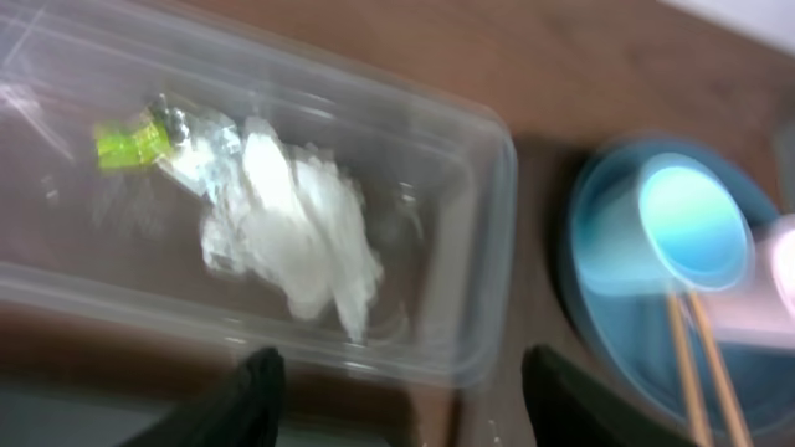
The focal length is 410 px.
Input: What's the approach-axis offset to the yellow-green wrapper located at (128, 139) from the fingertips? Answer in a sentence.
Output: The forward distance from the fingertips along the gripper's pointing direction to the yellow-green wrapper located at (128, 139) is 0.148 m.
Input: In the image from the wrist camera, what shift lines the gripper up on the yellow-green wrapper located at (128, 139)? Answer in a sentence.
Output: The in-plane displacement between the gripper axis and the yellow-green wrapper located at (128, 139) amounts to 0.150 m left and 0.017 m up.
